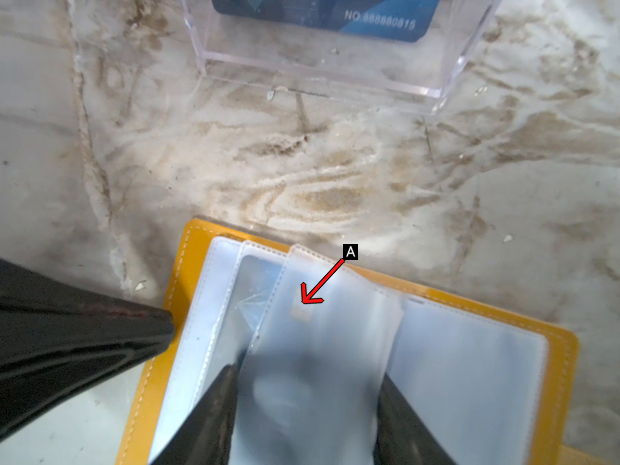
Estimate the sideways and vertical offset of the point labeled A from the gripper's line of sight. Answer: Go 0.2 cm right and 2.3 cm up.
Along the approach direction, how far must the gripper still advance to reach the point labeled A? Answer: The point labeled A is 1.2 cm ahead.
